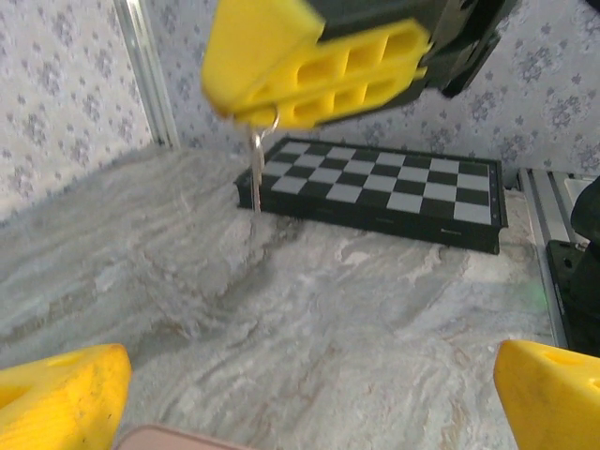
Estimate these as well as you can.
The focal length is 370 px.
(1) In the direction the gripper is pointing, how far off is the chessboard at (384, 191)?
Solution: 15.2 in or so.
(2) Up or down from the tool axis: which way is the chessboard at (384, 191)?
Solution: Go down.
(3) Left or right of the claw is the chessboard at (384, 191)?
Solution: Looks like right.
